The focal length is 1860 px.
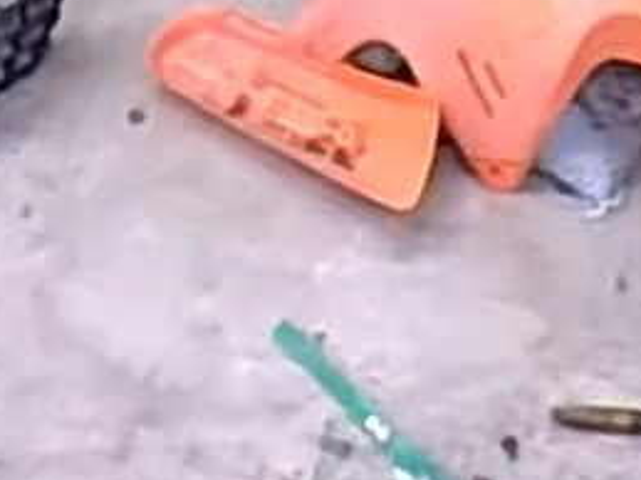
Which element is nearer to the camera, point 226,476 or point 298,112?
point 226,476

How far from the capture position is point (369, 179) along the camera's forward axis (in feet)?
5.31

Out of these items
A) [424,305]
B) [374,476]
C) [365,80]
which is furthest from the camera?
[365,80]

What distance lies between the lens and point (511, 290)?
1.49 m

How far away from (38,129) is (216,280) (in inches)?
11.52

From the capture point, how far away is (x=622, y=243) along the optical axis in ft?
5.04

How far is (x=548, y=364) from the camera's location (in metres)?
1.42

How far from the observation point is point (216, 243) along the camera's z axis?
5.131ft

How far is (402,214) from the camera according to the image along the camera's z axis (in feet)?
5.17

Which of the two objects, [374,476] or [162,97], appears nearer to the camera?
[374,476]

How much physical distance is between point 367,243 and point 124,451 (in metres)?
0.30

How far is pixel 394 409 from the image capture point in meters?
1.38

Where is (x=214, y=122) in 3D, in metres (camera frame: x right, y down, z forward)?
(-0.098, -0.108, 1.711)

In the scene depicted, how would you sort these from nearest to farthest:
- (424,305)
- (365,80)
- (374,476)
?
(374,476) → (424,305) → (365,80)

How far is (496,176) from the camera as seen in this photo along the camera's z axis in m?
1.59

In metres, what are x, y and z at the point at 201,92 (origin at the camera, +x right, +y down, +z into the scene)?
(-0.110, -0.136, 1.723)

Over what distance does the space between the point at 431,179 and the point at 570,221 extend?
122 millimetres

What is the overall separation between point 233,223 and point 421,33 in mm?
227

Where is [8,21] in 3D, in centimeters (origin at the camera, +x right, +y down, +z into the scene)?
(-28.6, -20.1, 171.4)

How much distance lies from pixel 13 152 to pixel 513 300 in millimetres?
498

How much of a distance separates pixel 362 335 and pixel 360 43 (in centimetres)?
31.4

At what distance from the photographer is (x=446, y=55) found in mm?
1566

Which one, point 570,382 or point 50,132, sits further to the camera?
point 50,132
